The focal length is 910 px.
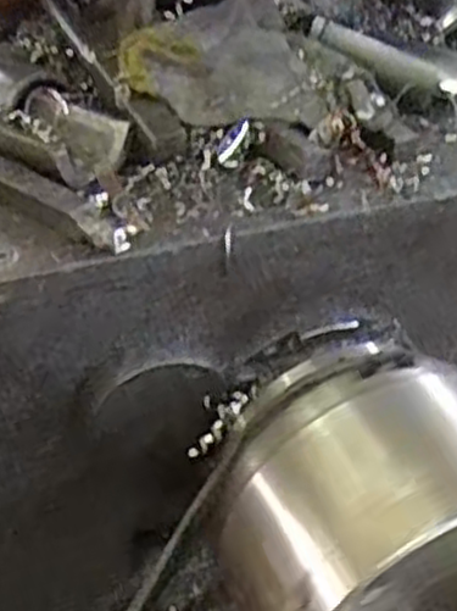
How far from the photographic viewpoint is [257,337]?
58.0 cm

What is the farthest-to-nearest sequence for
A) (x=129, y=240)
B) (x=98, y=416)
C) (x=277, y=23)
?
(x=277, y=23) > (x=98, y=416) > (x=129, y=240)

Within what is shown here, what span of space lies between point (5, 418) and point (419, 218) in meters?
0.28

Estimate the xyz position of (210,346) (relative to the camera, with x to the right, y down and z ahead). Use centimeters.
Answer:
(-1.1, 2.6, 56.4)

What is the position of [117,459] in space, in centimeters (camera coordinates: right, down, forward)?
(-7.2, 9.9, 58.5)

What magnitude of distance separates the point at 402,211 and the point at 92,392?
0.22 meters

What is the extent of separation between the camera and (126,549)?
2.075 feet

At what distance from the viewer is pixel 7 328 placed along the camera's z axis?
0.50 meters

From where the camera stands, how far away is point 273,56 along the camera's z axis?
608 millimetres

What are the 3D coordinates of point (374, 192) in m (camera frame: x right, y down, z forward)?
(0.090, -0.070, 0.565)

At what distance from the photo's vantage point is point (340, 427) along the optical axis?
19.74 inches

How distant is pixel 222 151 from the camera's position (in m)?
0.57

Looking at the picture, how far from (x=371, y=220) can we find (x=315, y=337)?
0.08m

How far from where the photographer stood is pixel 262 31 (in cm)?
64.0

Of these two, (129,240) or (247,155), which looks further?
(247,155)

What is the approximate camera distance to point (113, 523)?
617 mm

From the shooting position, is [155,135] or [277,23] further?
[277,23]

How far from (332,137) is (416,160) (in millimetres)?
59

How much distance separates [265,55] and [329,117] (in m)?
0.07

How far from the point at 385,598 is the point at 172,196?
0.840 ft

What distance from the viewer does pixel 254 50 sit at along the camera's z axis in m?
0.61

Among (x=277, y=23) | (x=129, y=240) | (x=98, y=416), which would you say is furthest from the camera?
(x=277, y=23)

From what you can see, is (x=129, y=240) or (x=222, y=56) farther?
(x=222, y=56)
